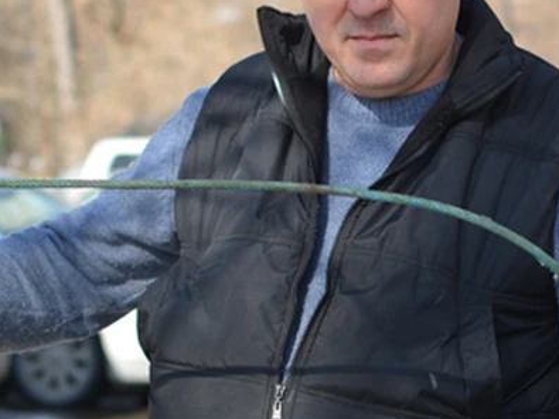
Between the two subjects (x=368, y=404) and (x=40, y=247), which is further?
(x=40, y=247)

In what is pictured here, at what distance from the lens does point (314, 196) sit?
236 cm

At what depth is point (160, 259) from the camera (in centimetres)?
266

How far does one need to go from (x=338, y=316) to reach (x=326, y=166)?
1.02 ft

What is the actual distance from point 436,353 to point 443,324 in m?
0.05

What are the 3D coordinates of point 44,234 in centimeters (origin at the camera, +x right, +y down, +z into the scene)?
(-41, 4, 265)

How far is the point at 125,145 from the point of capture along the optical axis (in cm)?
1110

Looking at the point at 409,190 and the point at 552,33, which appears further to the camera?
the point at 552,33

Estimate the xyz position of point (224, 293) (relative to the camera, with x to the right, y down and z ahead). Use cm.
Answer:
(-8, 13, 233)

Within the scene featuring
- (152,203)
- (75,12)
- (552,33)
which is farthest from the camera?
(552,33)

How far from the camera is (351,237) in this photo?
2.31 meters

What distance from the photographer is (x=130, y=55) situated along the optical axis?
94.0 feet

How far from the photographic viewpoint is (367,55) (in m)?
2.42

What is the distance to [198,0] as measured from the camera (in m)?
30.0

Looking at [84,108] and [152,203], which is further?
[84,108]

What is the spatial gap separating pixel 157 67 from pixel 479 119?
25810 mm

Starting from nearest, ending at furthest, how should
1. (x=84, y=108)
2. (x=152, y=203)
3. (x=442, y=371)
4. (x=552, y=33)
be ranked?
(x=442, y=371) → (x=152, y=203) → (x=84, y=108) → (x=552, y=33)

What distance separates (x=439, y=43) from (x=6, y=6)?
3191cm

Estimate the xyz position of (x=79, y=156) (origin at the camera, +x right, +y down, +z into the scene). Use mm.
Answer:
(-3072, -817, 23384)

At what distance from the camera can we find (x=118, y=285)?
267 centimetres

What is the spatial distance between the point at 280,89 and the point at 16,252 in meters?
0.53

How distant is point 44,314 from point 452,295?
74 cm

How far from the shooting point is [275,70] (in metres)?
2.53
